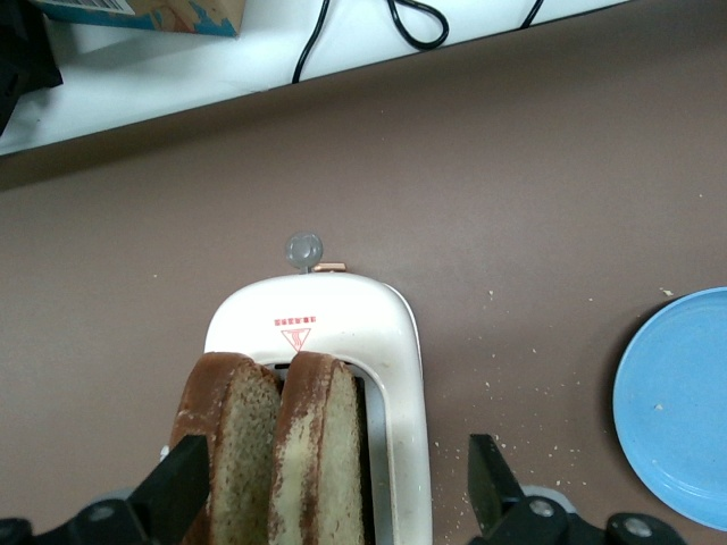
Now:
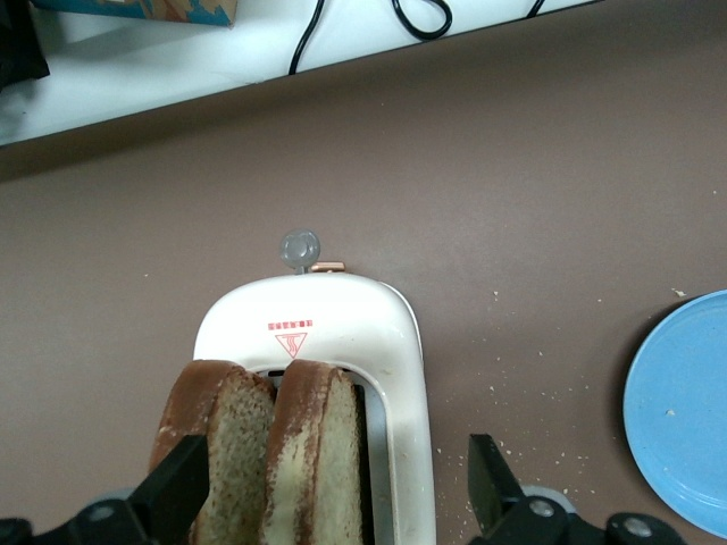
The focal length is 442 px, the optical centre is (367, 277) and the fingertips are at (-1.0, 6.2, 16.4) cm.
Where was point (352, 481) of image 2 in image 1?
[353, 467]
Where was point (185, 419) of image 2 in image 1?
[201, 404]
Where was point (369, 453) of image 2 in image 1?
[369, 442]
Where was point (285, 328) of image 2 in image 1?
[290, 324]
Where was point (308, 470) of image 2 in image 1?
[313, 448]
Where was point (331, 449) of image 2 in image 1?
[334, 433]
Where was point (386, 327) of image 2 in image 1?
[385, 324]
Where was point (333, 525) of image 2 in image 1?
[335, 502]
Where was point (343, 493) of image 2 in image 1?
[345, 476]
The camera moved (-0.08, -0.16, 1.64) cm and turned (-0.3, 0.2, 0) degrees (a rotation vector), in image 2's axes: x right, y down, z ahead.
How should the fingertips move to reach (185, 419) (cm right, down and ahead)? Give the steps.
In image 1: (201, 404)
Lens distortion: small
With the camera's turn undone = (201, 404) rotated by (0.3, -0.2, 0) degrees = (199, 402)
Shift in y = 402 - 419 = -17 px
Pixels from centre = 402 - 277 = 125 px
Depth = (focal length × move down - pixels from centre × move ahead) / shift = (442 × (-0.16) - 125 × 1.64) / (-17) = (-70.72 - 205) / (-17) = -275.72 / (-17) = 16.2 cm
Right of the camera = (x - centre x) × depth / focal length = (185 - 367) × 16.2 / 442 = -6.7 cm
Down from the camera = (y - centre y) × depth / focal length = (419 - 277) × 16.2 / 442 = 5.2 cm
From the fingertips = (right, down, depth) - fingertips = (-6.7, 5.2, 16.2) - (-1.0, 6.2, 16.4) = (-5.7, -1.0, -0.2) cm
If I closed now, would that point be between the fingertips? no
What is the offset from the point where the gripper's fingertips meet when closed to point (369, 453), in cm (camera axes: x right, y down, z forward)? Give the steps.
In image 1: (369, 442)
Lens distortion: small
With the camera's turn undone = (369, 442) rotated by (0.3, -0.2, 0) degrees = (367, 439)
Shift in y = 439 - 453 = -14 px
Pixels from centre = 439 - 277 = 162 px
Depth = (focal length × move down - pixels from centre × move ahead) / shift = (442 × (-0.16) - 162 × 1.64) / (-14) = (-70.72 - 265.68) / (-14) = -336.4 / (-14) = 24.0 cm
Right of the camera = (x - centre x) × depth / focal length = (369 - 367) × 24.0 / 442 = 0.1 cm
Down from the camera = (y - centre y) × depth / focal length = (453 - 277) × 24.0 / 442 = 9.6 cm
From the fingertips = (right, down, depth) - fingertips = (0.1, 9.6, 24.0) - (-1.0, 6.2, 16.4) = (1.1, 3.4, 7.6) cm
If I closed now, would that point be between the fingertips? no
